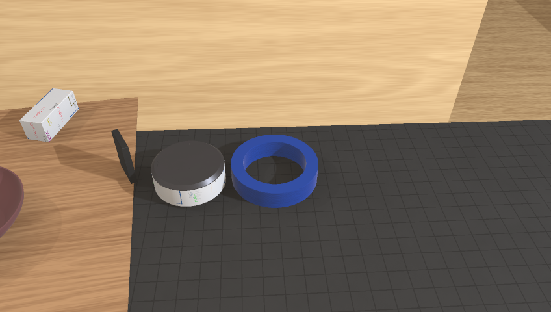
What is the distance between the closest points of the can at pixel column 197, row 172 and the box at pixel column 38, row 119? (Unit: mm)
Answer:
167
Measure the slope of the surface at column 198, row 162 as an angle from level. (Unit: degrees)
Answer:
0
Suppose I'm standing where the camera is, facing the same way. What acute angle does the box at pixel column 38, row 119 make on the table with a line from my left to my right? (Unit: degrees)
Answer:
78
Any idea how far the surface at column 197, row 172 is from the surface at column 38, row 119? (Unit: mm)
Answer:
237
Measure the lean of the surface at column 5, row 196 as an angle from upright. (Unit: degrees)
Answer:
49
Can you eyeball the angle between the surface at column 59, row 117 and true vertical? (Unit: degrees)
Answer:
0
